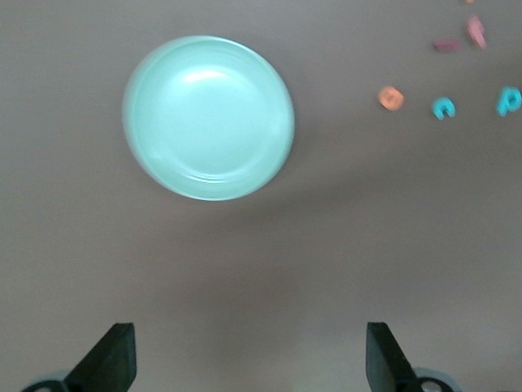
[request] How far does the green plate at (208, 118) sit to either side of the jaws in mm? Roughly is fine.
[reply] 76 mm to the left, more or less.
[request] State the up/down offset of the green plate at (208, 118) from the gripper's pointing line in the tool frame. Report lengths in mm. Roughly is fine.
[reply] That's 114 mm up, gripper frame.
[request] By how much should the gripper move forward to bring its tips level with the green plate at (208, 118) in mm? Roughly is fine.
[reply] 337 mm in the pointing direction.
